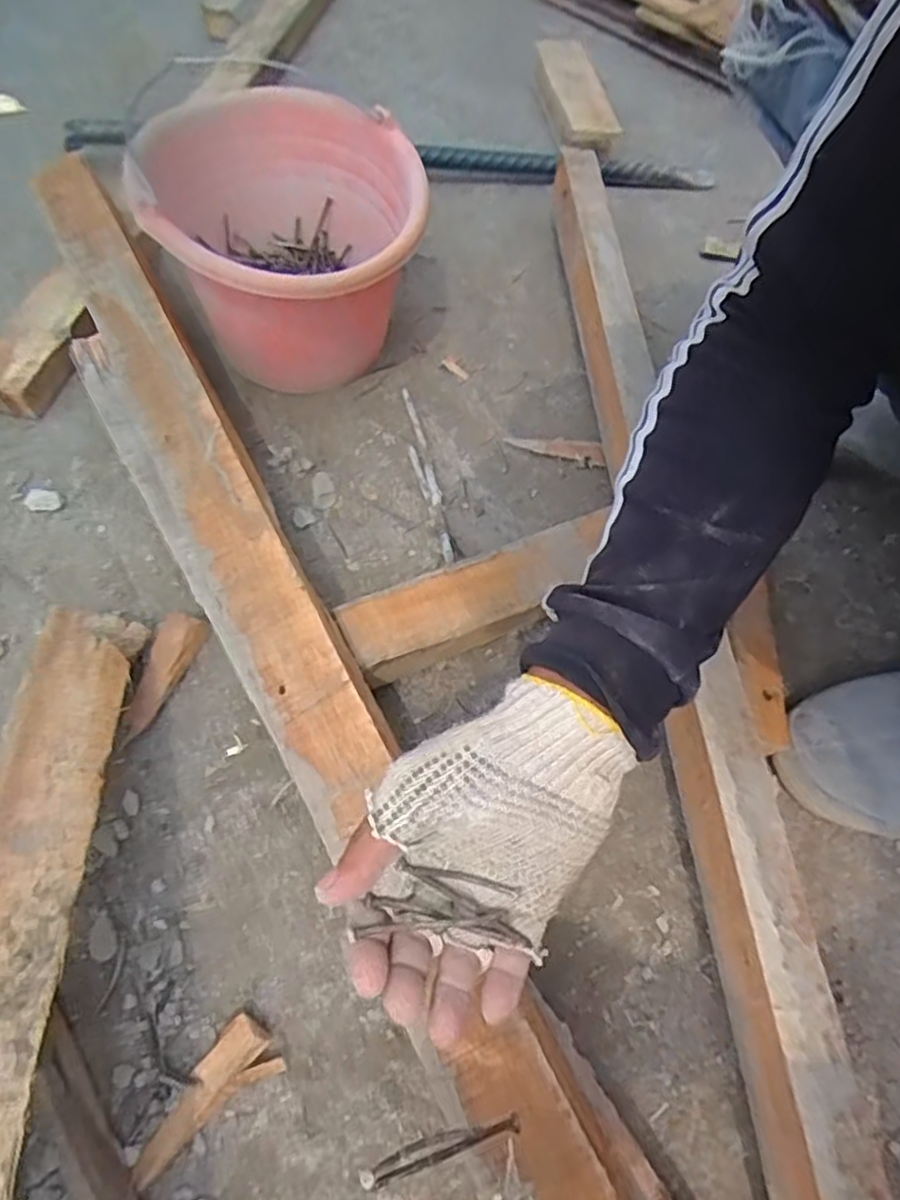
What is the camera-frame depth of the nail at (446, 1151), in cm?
25.0
